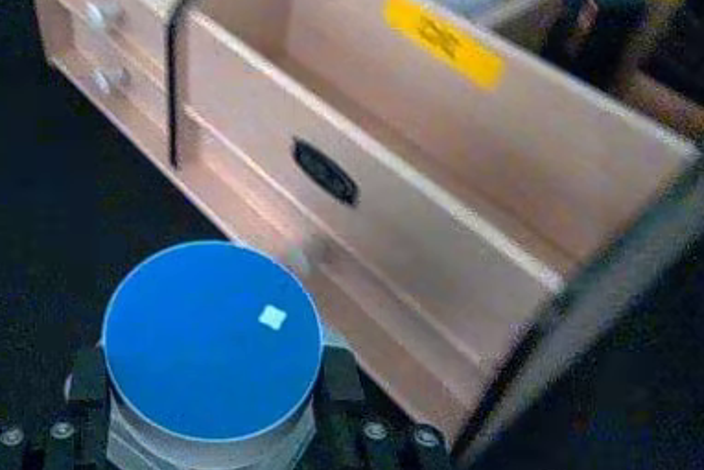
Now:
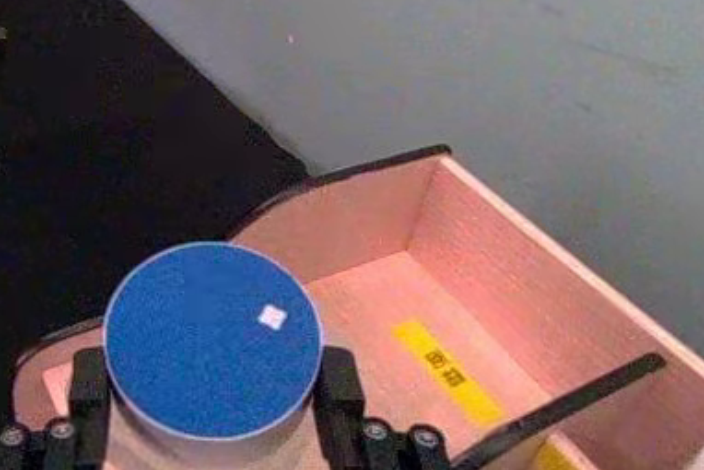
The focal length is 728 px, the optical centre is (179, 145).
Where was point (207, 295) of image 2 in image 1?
moved
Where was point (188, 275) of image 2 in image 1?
on the gripper
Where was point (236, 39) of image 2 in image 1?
out of view
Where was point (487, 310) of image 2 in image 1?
out of view
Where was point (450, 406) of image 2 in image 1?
out of view
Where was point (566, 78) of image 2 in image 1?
out of view
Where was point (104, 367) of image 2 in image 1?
on the gripper
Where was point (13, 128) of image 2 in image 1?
out of view
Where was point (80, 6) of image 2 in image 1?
out of view
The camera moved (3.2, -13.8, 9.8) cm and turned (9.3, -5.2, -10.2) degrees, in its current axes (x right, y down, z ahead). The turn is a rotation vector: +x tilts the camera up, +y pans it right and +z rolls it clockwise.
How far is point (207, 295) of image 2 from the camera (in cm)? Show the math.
In image 1: it moved, so can't triangulate
Estimated depth: about 15.8 cm
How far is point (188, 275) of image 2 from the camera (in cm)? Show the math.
In image 1: it moves with the camera, so can't triangulate
Estimated depth: about 16.1 cm
